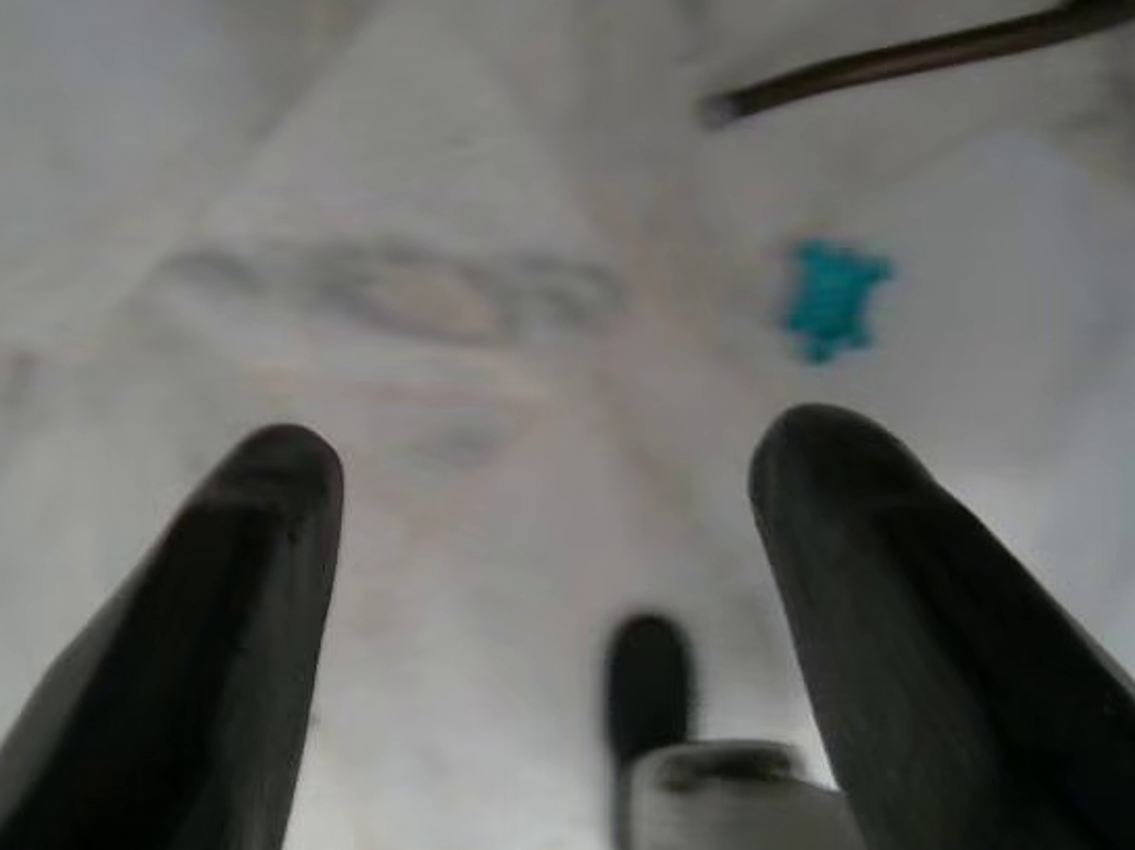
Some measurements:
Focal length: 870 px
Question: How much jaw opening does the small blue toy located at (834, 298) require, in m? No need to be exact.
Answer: Close to 0.06 metres.

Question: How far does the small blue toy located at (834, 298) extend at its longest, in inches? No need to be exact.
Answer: close to 4 inches

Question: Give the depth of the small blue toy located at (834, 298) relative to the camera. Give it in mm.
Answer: It's about 648 millimetres away.

